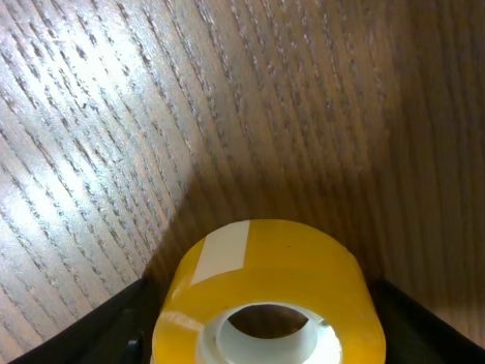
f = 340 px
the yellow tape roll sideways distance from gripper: right by 0.2 cm
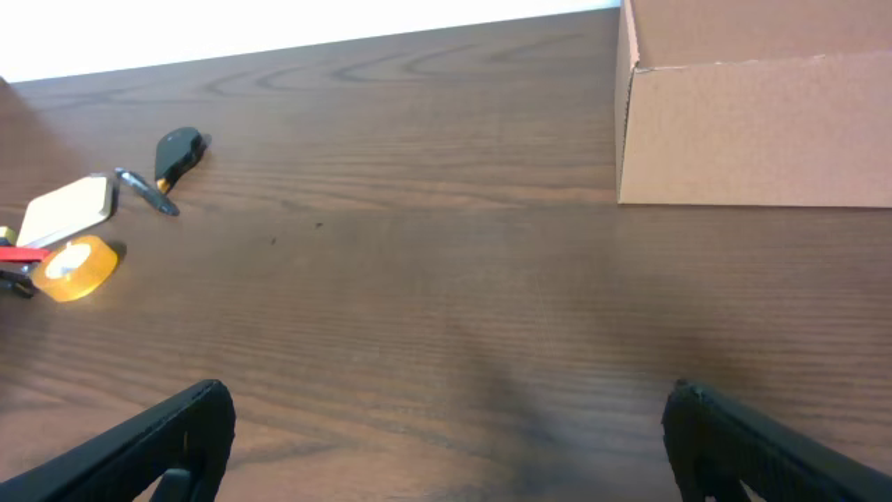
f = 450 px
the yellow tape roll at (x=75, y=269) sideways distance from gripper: left by 28.9 cm
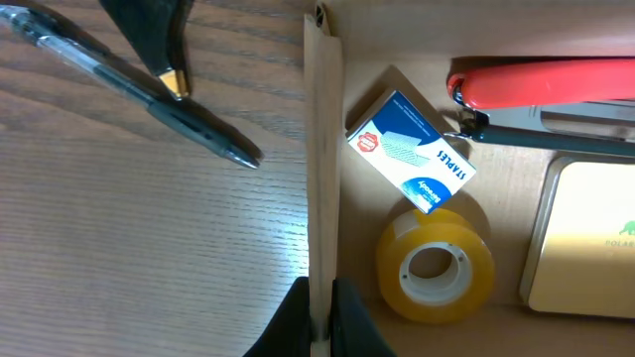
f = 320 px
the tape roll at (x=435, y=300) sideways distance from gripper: right by 5.7 cm
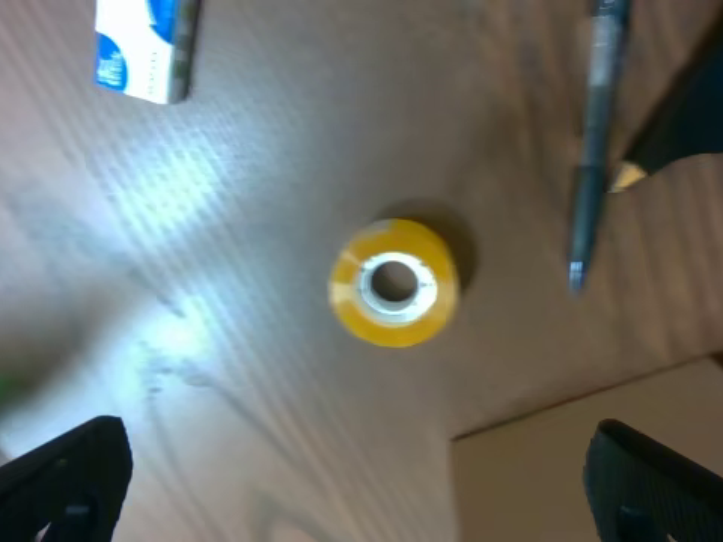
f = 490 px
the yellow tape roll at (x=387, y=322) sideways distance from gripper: right by 1.6 cm
